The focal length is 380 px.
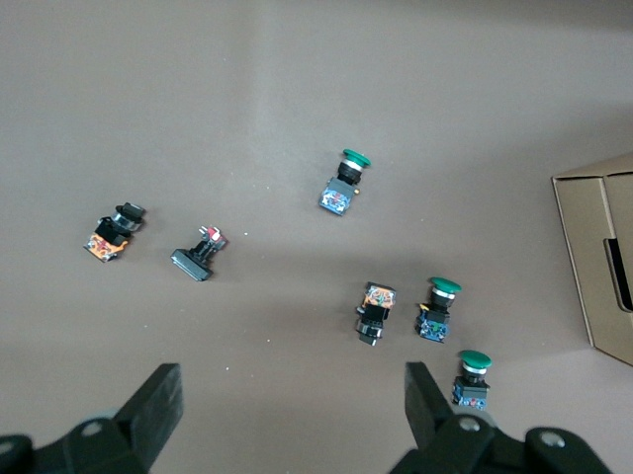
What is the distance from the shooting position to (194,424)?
0.52m

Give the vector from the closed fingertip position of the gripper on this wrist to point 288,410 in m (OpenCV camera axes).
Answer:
(-0.031, 0.174, 0.353)

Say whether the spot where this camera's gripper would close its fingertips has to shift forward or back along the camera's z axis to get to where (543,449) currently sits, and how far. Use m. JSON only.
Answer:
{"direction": "back", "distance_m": 0.070}

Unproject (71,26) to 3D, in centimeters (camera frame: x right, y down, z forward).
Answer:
(-30.5, -26.2, 46.8)

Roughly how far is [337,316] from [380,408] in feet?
0.47

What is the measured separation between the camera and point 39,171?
1.580 feet

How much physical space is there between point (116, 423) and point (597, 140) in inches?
23.54

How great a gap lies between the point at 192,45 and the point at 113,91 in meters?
0.11

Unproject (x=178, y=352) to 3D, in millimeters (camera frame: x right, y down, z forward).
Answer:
(-187, 151, 507)

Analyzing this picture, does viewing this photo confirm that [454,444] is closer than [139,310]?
Yes

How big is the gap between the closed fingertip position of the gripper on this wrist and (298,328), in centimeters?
34.9

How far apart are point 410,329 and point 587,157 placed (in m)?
0.32

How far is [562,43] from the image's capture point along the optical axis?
48.2 cm

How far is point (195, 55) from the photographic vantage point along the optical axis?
47.4 cm

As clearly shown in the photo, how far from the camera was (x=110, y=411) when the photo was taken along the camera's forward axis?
0.51m

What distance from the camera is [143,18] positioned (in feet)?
1.54

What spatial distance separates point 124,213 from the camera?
46.4 cm

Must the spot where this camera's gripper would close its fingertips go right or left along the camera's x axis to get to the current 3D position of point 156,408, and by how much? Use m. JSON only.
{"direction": "left", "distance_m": 0.044}

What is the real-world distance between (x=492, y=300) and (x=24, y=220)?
0.62 metres

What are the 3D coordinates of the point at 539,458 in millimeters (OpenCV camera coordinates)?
(53, 53, 92)

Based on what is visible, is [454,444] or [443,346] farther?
[443,346]

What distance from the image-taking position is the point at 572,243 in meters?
0.49

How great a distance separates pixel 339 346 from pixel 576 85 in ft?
1.50

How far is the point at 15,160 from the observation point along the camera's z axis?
0.48 meters

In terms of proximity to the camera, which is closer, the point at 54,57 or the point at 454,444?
the point at 454,444
